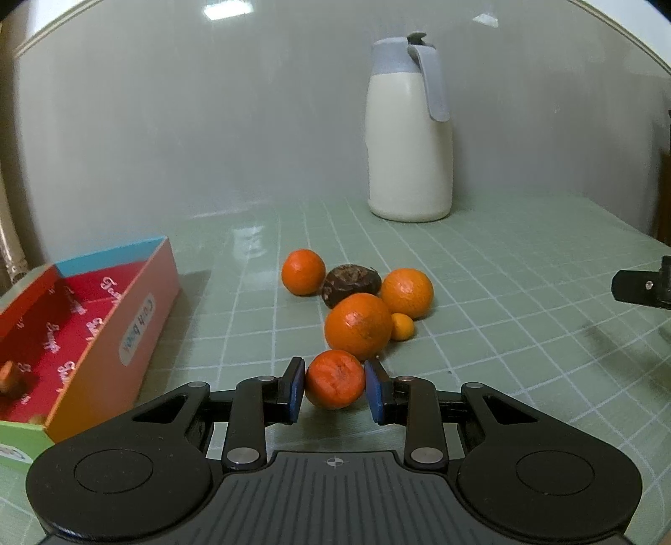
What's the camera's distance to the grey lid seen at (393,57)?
12.7 inches.

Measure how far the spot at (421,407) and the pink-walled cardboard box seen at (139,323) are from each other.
7.9 inches.

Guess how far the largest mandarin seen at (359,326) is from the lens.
6.9 inches.

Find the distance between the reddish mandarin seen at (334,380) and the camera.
5.3 inches.

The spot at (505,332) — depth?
8.2 inches.

